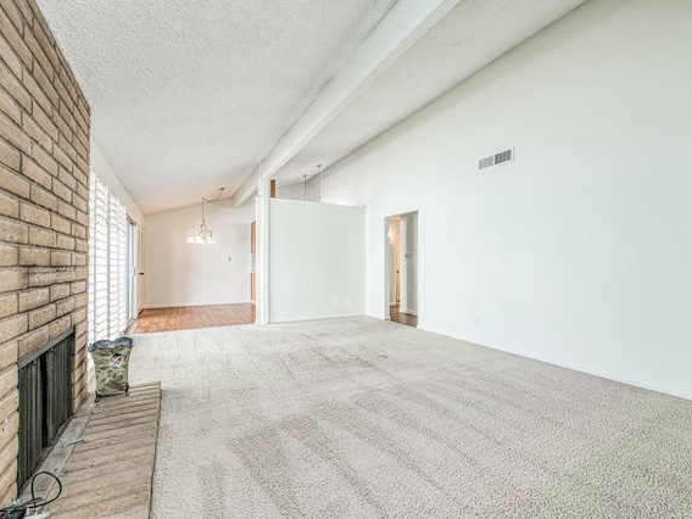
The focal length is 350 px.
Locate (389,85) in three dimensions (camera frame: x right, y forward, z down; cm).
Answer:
(59, 480, -235)

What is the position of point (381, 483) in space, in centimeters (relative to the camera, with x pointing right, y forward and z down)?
(18, 174, 110)

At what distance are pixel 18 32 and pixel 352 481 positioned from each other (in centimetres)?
254

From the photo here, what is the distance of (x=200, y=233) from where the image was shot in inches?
363

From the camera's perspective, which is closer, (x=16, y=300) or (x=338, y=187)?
(x=16, y=300)

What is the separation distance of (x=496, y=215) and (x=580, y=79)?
5.38 feet

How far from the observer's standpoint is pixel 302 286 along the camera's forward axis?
6.67 m

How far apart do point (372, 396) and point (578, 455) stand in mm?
1412

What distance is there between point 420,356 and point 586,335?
1.70 m

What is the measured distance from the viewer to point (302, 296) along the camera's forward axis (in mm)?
6670

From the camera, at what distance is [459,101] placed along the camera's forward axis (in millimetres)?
5085

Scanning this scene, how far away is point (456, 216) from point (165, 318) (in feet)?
19.5

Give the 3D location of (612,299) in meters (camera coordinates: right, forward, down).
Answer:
(2.54, 3.37, 0.38)

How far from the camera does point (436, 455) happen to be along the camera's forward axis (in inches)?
78.5

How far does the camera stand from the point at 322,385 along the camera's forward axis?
10.3ft

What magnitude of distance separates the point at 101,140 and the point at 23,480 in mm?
3275

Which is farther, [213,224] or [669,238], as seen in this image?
[213,224]

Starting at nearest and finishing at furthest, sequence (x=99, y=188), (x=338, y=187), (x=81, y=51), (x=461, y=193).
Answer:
1. (x=81, y=51)
2. (x=99, y=188)
3. (x=461, y=193)
4. (x=338, y=187)

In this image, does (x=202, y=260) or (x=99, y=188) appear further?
(x=202, y=260)

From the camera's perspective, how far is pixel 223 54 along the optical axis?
2.62 metres

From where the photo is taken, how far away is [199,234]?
9269 millimetres

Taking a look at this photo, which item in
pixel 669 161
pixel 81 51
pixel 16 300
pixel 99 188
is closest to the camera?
pixel 16 300

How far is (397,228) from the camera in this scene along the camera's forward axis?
878cm
